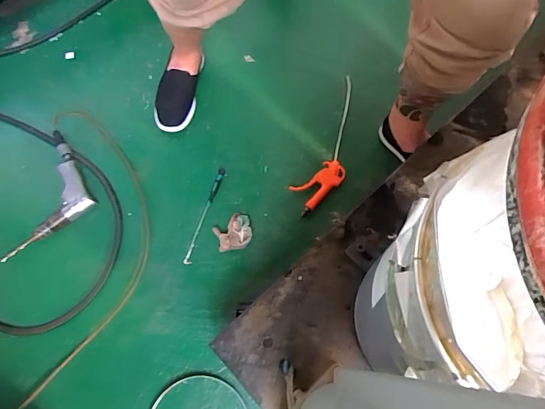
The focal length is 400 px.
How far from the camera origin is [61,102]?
3.496ft

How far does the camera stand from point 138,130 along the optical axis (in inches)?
40.41

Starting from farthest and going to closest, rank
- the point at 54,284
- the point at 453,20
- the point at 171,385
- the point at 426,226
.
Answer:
the point at 54,284, the point at 171,385, the point at 453,20, the point at 426,226

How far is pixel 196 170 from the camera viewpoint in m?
0.98

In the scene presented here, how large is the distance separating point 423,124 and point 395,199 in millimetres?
202

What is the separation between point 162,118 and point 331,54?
1.621 feet

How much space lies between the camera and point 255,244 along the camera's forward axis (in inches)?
35.60

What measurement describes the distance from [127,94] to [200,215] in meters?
0.41

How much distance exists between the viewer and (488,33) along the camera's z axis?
521mm

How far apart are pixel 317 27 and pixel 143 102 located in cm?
52.8

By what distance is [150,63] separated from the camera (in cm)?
107.8

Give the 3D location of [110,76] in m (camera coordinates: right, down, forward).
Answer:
(-0.440, -0.348, 1.084)

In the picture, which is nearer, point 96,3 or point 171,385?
point 171,385

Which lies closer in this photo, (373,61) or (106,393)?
(106,393)

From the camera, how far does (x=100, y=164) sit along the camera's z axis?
1.00 metres

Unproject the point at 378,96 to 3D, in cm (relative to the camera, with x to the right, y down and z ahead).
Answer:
(27.6, -28.2, 104.8)

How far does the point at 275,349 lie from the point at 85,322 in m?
0.44

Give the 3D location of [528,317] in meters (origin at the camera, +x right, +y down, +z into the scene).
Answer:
(0.384, 0.171, 0.595)

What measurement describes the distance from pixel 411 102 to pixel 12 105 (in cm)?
100.7

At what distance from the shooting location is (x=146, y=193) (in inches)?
37.24

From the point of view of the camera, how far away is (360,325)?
0.67m

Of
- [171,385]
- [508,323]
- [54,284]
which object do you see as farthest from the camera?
[54,284]

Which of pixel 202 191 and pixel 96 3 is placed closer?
pixel 202 191
